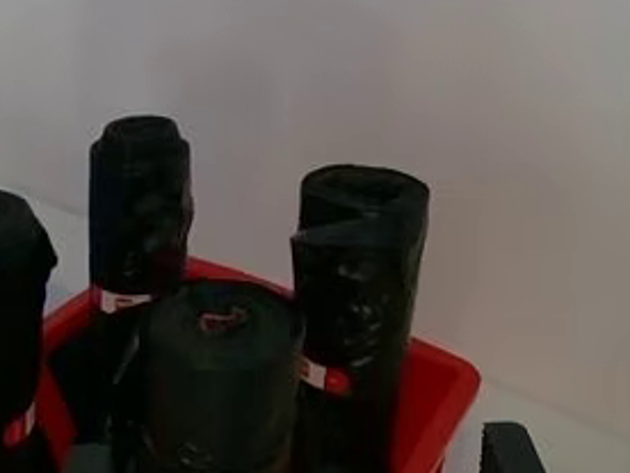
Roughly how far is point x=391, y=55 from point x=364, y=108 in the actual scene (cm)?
~3.5 cm
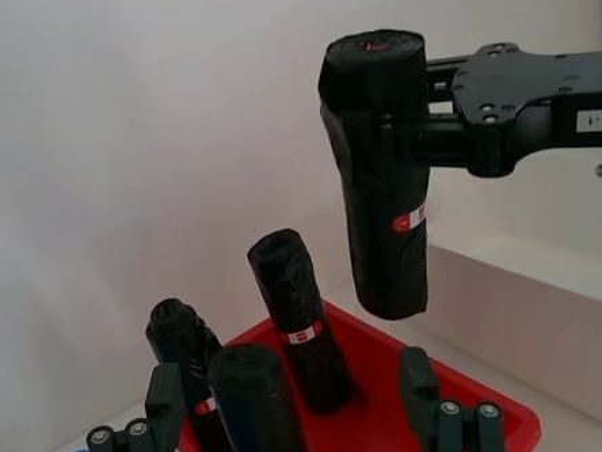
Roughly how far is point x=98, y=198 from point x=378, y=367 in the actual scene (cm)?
~28.5 cm
